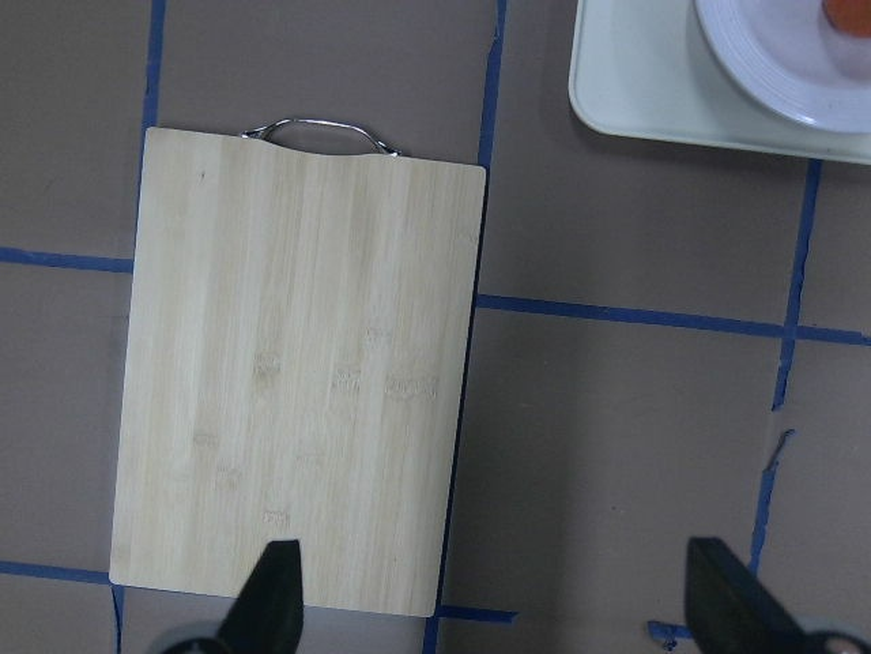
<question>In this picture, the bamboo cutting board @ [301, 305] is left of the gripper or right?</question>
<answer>left</answer>
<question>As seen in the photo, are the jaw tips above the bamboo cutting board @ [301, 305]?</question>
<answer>no</answer>
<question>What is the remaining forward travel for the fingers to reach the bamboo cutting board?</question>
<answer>0.298 m</answer>
